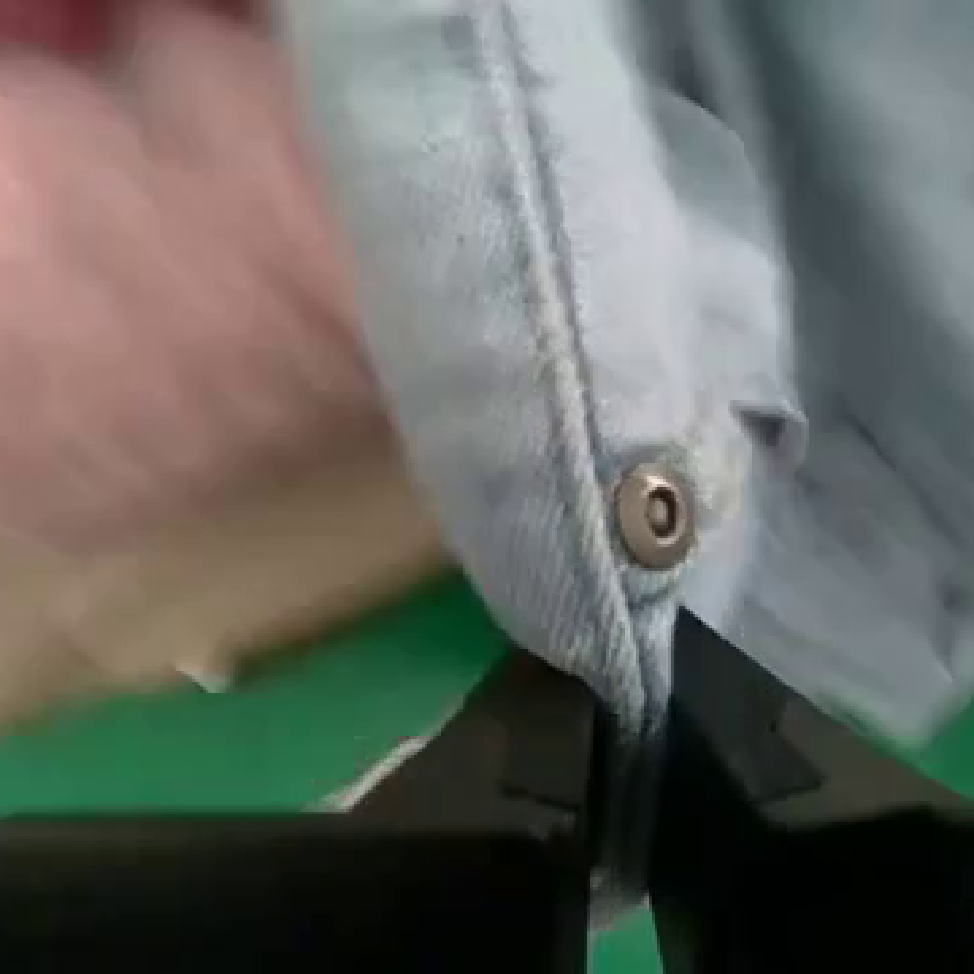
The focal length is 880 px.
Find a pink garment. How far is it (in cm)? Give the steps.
Pixel: (25, 239)
Edges: (24, 52), (24, 534)
Size in pixels = 534 - 52 = 482 px
True size ≈ 12.1 cm
Depth = focal length × true size / size in pixels = 880 × 12.1 / 482 = 22.1 cm
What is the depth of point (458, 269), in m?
0.08
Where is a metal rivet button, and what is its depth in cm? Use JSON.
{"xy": [656, 528], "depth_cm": 8.4}
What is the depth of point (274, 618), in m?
0.28
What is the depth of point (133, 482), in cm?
23.9
